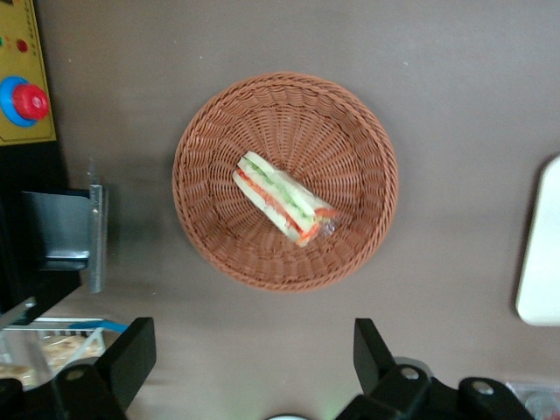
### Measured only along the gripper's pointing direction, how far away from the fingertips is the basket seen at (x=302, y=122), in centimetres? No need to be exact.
31 cm

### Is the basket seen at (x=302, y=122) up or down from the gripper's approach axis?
Up

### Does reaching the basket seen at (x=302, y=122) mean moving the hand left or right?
Right

